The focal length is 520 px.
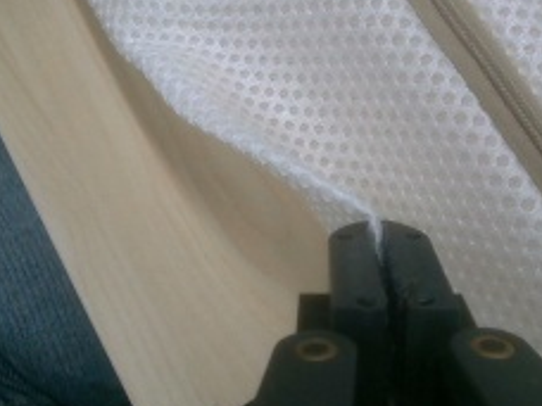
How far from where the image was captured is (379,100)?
0.388 feet

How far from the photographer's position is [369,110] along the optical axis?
120mm

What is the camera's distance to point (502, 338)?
0.067 m

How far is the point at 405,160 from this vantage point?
11.4 cm

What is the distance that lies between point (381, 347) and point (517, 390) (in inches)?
0.87

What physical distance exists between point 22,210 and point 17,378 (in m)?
0.076

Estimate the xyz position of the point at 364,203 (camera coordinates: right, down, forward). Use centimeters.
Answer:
(2.2, 0.0, 12.0)

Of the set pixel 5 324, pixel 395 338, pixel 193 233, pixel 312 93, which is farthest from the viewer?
pixel 5 324

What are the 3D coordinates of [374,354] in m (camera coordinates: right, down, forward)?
(0.016, 0.023, 0.075)

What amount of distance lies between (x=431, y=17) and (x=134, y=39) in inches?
3.50

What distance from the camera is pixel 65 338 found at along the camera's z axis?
0.782 feet

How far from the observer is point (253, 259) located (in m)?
0.151

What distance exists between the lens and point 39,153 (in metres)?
0.185

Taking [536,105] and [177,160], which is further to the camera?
[177,160]

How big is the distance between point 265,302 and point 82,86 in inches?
4.08

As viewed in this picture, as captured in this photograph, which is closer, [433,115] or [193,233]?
[433,115]

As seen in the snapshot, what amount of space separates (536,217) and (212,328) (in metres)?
0.091

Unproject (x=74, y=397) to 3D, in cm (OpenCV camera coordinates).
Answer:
(-8.8, 8.8, 23.9)

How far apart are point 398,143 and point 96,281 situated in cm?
10.2

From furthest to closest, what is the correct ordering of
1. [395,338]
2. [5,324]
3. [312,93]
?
[5,324] → [312,93] → [395,338]

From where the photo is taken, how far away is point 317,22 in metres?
0.126

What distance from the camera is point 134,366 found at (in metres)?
0.151
